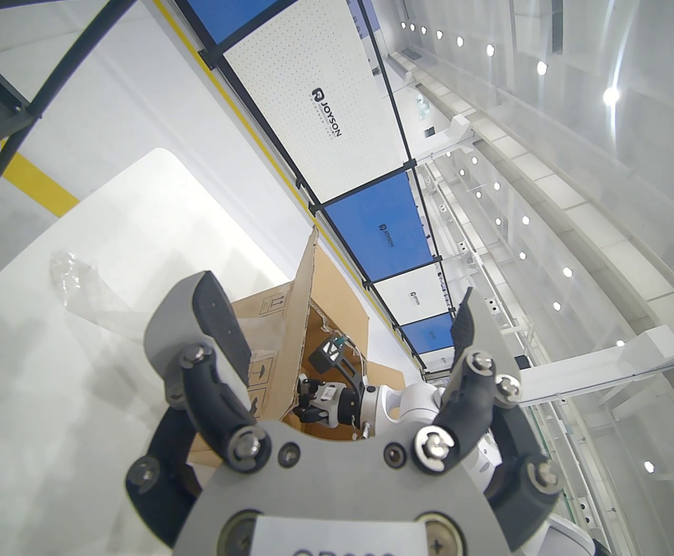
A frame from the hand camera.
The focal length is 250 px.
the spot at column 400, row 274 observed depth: 3.6 m.
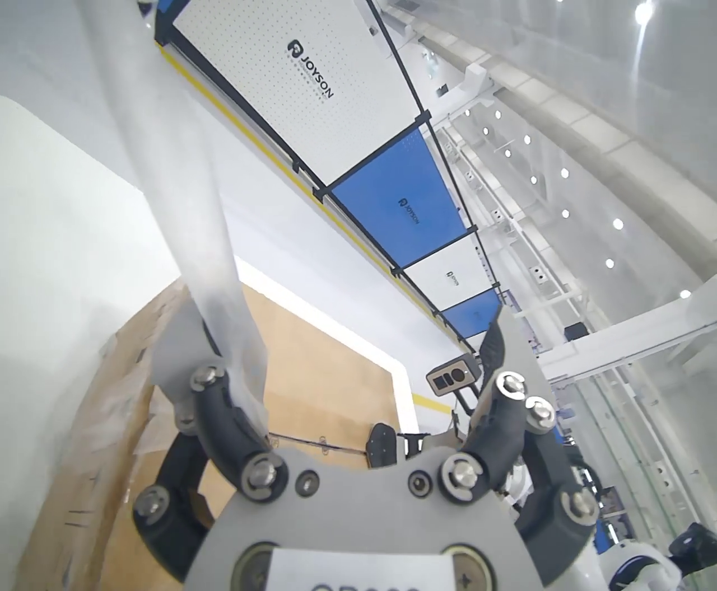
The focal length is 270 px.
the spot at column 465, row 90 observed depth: 6.1 m.
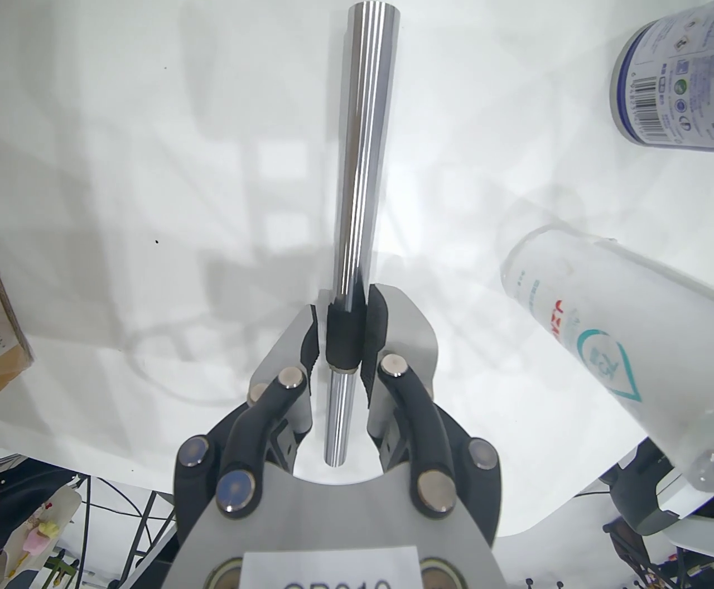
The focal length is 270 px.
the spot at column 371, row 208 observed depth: 0.1 m.
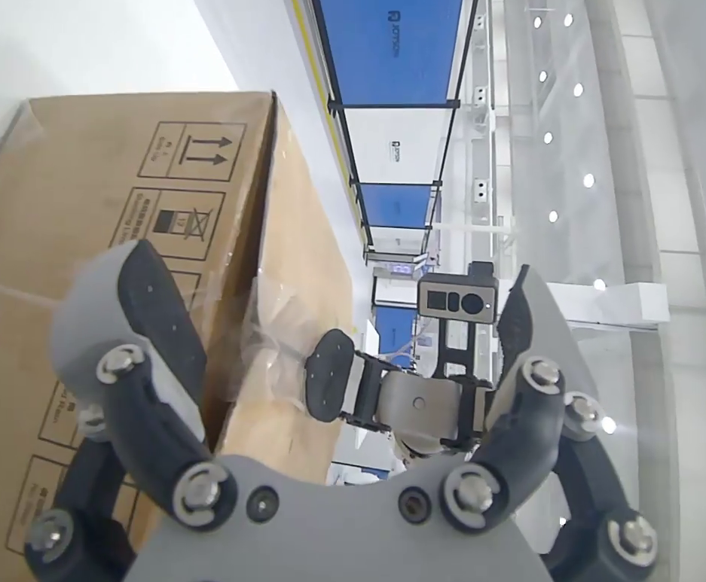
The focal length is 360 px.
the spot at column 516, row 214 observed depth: 6.7 m.
